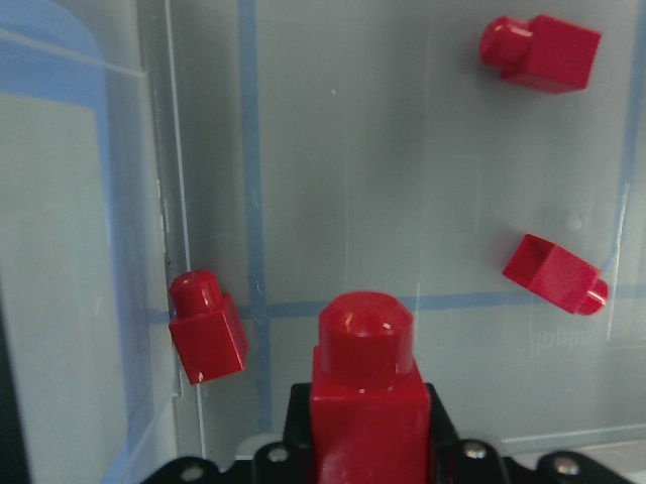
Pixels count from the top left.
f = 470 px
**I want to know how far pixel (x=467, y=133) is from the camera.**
It's roughly 28.7 centimeters from the lens.

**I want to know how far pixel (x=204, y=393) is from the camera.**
It's roughly 29.8 centimeters from the lens.

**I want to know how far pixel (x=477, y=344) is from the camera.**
It's roughly 31.6 centimeters from the lens.

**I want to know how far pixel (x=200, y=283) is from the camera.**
It's roughly 25.5 centimeters from the lens.

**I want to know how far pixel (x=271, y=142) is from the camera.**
It's roughly 27.4 centimeters from the lens.

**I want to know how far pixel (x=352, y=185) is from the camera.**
It's roughly 28.5 centimeters from the lens.

